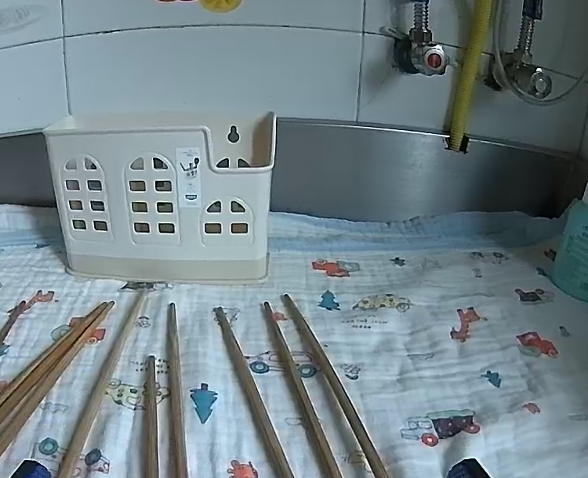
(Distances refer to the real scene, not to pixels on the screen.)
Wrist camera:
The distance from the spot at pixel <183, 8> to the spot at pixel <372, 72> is 21.9cm.
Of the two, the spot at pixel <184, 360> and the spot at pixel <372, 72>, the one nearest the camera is the spot at pixel <184, 360>.
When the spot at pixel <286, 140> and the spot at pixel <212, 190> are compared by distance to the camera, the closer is the spot at pixel <212, 190>.
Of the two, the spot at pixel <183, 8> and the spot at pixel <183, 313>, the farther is the spot at pixel <183, 8>.
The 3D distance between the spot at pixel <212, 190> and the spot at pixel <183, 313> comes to 10.2cm.
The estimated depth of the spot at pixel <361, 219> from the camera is 57.5cm.
